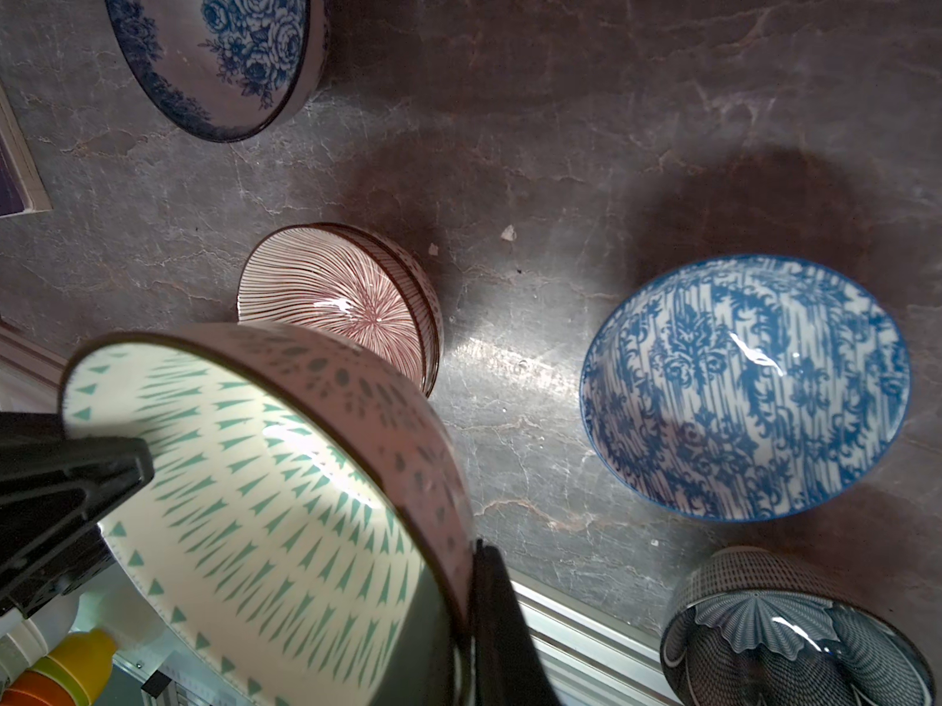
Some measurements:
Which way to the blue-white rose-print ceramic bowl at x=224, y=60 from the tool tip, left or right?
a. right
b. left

b. left

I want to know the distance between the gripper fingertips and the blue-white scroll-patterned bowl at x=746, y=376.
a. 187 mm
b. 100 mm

a. 187 mm

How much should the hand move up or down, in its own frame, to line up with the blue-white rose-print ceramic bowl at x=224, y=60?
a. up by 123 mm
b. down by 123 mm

a. up by 123 mm

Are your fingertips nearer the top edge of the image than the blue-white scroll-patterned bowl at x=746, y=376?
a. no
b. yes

a. no

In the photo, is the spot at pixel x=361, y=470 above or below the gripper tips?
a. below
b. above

b. above

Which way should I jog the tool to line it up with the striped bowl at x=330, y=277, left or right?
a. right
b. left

b. left

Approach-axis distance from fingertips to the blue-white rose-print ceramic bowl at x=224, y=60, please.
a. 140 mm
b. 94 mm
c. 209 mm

c. 209 mm

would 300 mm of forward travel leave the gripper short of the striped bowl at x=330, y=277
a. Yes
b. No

b. No

